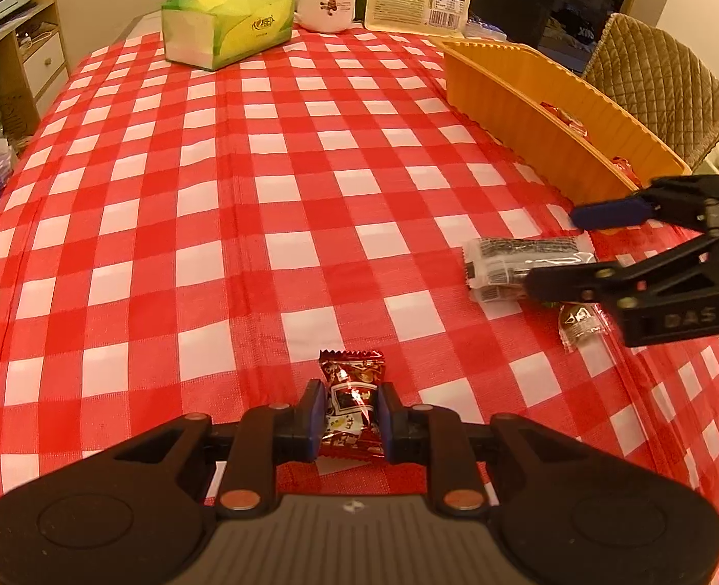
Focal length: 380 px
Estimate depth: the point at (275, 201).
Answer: Its depth is about 24.1 centimetres.
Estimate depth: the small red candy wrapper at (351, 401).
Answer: Its depth is about 14.9 centimetres.
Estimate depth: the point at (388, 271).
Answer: Its depth is about 22.3 centimetres.
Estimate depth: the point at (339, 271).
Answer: Its depth is about 21.6 centimetres.
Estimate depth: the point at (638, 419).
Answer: Its depth is about 18.7 centimetres.
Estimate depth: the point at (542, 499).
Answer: Its depth is about 5.5 centimetres.
